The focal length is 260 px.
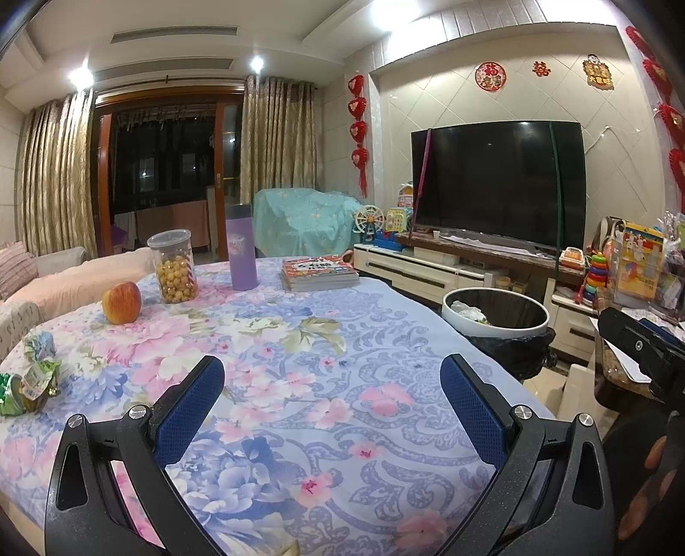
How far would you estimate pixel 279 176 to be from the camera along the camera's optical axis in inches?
103.00

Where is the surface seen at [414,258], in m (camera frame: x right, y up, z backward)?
(0.532, 0.147, -1.604)

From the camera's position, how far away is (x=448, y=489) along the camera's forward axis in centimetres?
12.9

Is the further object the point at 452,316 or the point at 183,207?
the point at 183,207

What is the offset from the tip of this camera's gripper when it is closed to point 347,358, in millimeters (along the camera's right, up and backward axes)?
(22, -59, -183)

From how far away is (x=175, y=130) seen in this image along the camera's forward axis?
2.544 metres

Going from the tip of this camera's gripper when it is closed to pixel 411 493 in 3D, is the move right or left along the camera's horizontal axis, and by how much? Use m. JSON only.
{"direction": "right", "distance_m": 0.057}

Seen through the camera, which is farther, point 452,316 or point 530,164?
point 530,164

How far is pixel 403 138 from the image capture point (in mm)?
1878

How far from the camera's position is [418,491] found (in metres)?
0.133

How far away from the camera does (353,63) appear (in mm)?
1932

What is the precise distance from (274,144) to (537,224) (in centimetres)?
248.0

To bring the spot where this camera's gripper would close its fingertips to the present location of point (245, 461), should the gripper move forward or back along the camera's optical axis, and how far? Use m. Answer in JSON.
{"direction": "forward", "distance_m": 0.033}

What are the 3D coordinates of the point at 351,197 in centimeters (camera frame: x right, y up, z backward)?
(19.4, 76.0, -230.2)

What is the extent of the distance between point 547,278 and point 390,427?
133.6 centimetres

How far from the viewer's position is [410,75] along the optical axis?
1.600 m

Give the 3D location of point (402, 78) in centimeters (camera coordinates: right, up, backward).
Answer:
(60.8, 171.3, -168.1)

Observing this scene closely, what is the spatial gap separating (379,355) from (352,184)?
7.619 ft

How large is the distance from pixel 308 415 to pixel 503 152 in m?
1.544

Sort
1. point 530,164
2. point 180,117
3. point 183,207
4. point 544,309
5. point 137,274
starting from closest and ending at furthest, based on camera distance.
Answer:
point 544,309 → point 530,164 → point 137,274 → point 180,117 → point 183,207

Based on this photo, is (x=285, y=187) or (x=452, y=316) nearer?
(x=452, y=316)

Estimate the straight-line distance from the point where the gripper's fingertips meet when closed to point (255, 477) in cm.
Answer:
12.5

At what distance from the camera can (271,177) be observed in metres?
2.569

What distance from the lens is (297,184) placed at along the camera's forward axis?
2.761 metres

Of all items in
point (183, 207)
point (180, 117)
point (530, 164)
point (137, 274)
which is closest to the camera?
point (530, 164)

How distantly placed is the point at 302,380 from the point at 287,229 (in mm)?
1882

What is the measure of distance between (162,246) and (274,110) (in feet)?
8.524
